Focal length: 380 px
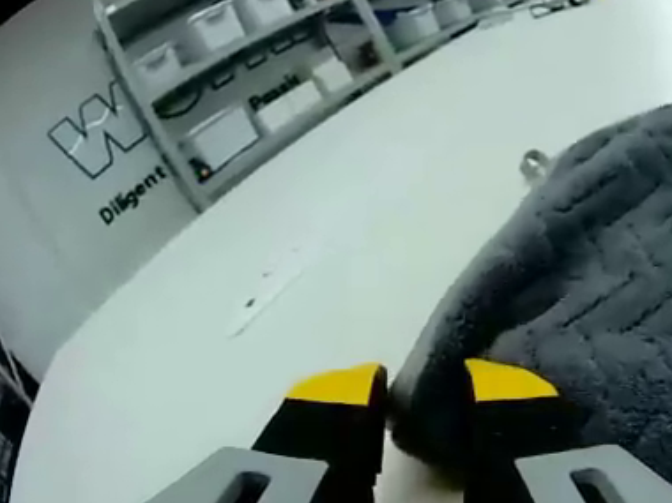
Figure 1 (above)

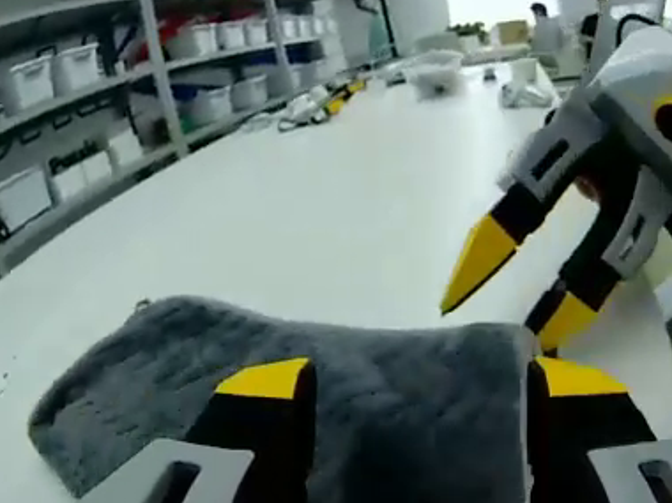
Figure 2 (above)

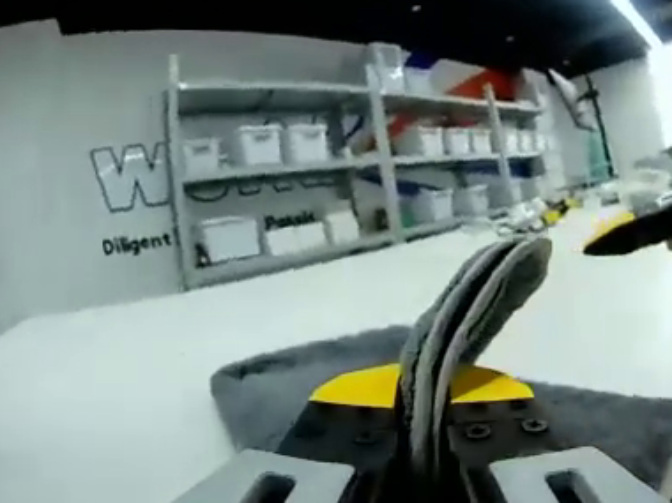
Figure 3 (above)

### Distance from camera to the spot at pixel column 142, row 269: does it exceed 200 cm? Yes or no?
Yes

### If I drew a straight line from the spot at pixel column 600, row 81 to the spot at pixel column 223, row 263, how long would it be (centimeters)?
612.9 cm

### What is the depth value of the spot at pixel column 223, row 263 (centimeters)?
235.6 cm

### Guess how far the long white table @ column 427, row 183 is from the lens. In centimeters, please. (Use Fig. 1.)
29.4 cm

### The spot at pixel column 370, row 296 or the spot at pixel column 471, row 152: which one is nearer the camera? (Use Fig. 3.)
The spot at pixel column 370, row 296

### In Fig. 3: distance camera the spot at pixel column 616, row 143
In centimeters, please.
454.2 cm

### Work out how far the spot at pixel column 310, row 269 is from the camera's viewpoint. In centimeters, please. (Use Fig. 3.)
113.2 cm

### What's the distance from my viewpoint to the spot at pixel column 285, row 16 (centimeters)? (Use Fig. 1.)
188.1 cm

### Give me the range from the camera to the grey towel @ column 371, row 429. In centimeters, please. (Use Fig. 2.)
15.6 cm

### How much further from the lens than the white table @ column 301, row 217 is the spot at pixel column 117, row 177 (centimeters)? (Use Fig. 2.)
169.5 cm

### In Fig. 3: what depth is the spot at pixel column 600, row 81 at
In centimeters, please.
454.1 cm

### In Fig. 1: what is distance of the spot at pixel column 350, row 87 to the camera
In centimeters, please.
227.9 cm

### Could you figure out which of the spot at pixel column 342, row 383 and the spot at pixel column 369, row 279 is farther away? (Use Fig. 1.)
The spot at pixel column 369, row 279

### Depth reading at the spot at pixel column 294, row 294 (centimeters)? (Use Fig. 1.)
27.1 cm

